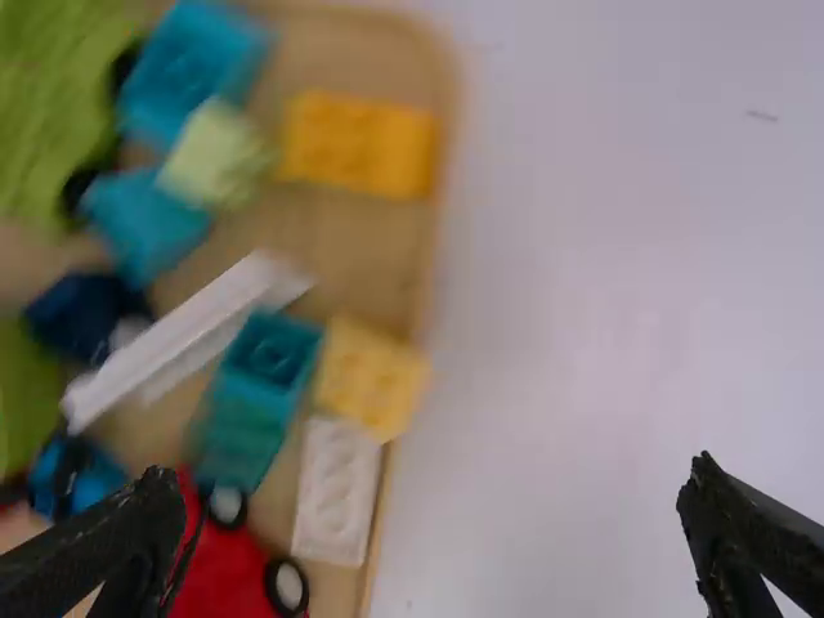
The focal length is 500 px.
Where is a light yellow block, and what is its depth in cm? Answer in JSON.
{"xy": [371, 376], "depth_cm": 19.3}
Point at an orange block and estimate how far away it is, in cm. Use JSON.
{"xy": [358, 144], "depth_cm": 19.0}
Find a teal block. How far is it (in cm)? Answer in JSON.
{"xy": [273, 349], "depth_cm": 20.4}
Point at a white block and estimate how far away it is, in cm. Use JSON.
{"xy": [337, 489], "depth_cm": 21.7}
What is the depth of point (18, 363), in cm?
19.9
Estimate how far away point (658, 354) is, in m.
0.212
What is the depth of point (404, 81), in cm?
20.3
